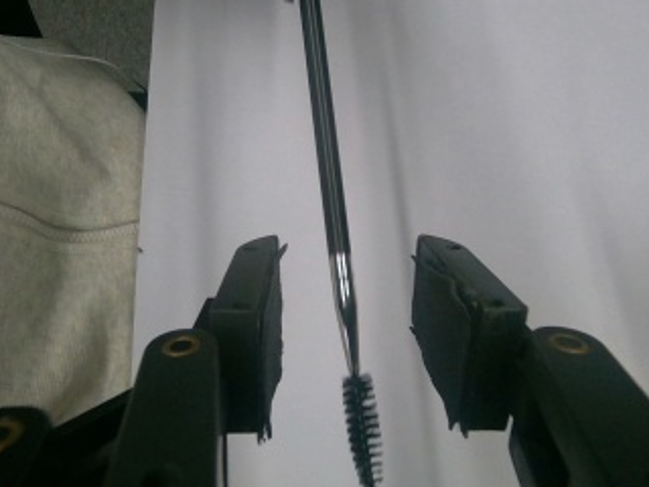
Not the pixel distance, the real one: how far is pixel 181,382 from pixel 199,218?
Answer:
roughly 194 millimetres
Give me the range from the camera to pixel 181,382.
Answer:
roughly 61 millimetres
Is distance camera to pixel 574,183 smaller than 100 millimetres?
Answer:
no
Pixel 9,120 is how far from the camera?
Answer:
roughly 260 millimetres
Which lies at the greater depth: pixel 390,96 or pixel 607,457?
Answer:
pixel 390,96
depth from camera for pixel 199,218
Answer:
roughly 246 millimetres
